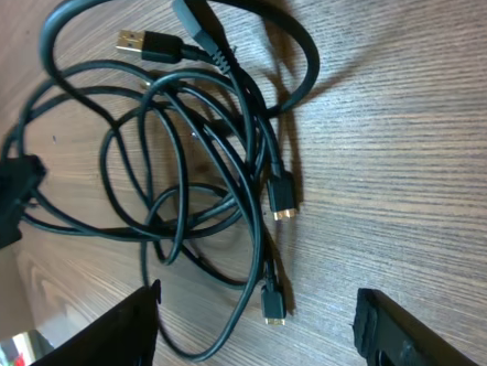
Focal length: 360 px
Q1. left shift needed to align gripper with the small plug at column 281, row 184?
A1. No

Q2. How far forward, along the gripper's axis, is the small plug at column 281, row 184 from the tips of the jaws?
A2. The small plug at column 281, row 184 is 11 cm ahead.

